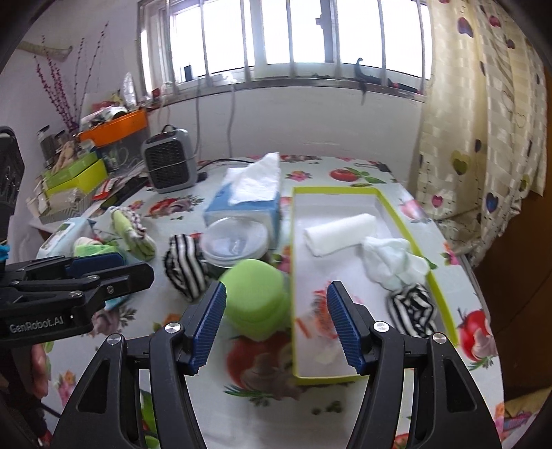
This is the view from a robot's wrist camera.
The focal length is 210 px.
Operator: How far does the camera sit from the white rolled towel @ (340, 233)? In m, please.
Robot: 0.255 m
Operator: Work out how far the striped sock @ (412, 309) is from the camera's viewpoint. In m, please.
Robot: 0.161 m
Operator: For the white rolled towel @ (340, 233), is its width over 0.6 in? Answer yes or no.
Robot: yes
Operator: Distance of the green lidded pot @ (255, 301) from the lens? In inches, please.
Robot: 5.9 in
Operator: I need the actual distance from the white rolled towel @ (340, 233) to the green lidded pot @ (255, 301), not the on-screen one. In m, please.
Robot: 0.150 m
